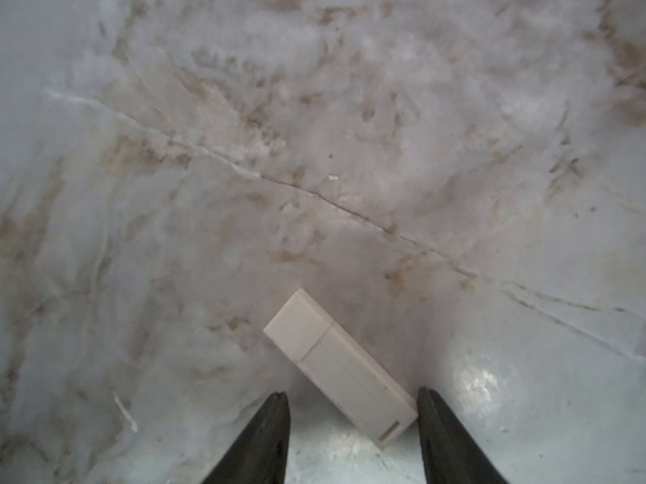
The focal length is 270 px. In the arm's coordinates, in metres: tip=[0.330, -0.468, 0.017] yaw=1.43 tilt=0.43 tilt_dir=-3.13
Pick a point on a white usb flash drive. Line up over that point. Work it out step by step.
White usb flash drive: pixel (336, 364)
Going straight down, the gripper lands at: (355, 401)
Gap right in the image ~ -0.006 m
Gap up in the image ~ 0.015 m
Image right, in the arm's axes = (cos(yaw), sin(yaw)) = (cos(1.43), sin(1.43)) = (0.140, 0.990)
Image up, in the arm's axes = (-sin(yaw), cos(yaw)) = (-0.990, 0.140)
Move = gap right * image right + gap up * image up = -0.006 * (0.140, 0.990) + 0.015 * (-0.990, 0.140) = (-0.016, -0.004) m
New position = tip + move = (0.330, -0.468) + (-0.016, -0.004) = (0.314, -0.472) m
Length of the move = sqrt((-0.016)**2 + (-0.004)**2) = 0.016 m
Already lined up (within 0.02 m)? 0.016 < 0.02, so yes
